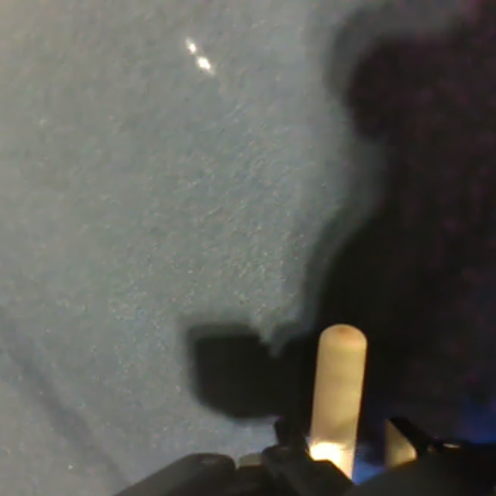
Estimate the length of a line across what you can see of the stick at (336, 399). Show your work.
Physical size ≈ 1.5 cm
Edge pixels: (314, 397), (359, 402)
Size in the image = √((359 − 314)² + (402 − 397)²) = 45 px
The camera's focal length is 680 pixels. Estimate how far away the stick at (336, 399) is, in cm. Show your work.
Depth = focal length × physical size ÷ size in the image = 680 × 1.5 ÷ 45 = 22.7 cm
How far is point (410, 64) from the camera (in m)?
0.199
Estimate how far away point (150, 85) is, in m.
0.206
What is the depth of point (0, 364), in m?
0.238
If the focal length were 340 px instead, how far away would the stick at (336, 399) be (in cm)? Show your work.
Depth = focal length × physical size ÷ size in the image = 340 × 1.5 ÷ 45 = 11.3 cm
